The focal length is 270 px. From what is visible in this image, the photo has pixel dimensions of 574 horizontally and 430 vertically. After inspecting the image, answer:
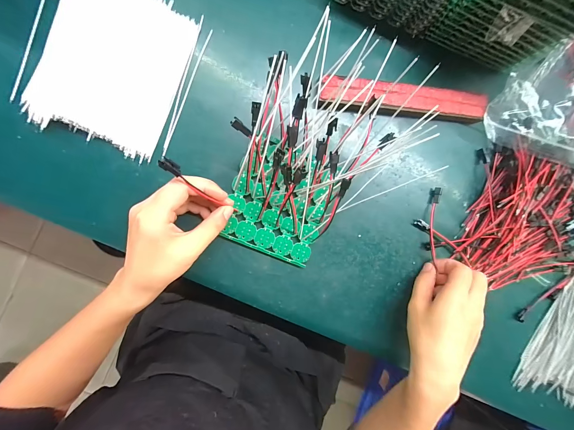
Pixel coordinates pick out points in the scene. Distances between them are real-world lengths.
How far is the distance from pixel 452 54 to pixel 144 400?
479 mm

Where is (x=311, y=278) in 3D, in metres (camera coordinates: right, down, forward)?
(0.029, 0.074, 0.313)

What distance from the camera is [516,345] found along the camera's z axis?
1.135 ft

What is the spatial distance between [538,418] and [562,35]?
45.5 centimetres

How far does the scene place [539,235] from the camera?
318 mm

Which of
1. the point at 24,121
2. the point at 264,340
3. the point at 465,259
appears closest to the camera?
the point at 24,121

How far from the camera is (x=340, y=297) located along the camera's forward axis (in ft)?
1.042

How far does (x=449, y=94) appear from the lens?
30.3 centimetres

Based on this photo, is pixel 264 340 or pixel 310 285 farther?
pixel 264 340

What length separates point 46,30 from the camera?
0.873 ft

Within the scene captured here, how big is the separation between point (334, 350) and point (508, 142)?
424mm

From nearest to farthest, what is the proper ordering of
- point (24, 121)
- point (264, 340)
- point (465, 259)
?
point (24, 121) → point (465, 259) → point (264, 340)

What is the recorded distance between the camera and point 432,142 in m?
0.320

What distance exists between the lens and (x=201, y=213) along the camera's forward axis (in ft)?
0.928

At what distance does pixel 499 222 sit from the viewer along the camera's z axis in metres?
0.312

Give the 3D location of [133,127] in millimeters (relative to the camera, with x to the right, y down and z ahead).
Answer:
(-159, -90, 279)

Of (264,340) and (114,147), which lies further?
(264,340)

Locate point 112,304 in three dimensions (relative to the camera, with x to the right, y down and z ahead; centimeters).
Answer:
(-16.4, 8.4, 25.3)

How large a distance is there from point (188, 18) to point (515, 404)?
1.983ft

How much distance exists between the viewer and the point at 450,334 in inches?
10.27

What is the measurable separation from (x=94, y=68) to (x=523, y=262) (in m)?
0.527

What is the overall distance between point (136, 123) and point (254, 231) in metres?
0.166

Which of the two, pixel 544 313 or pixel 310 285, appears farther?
pixel 544 313
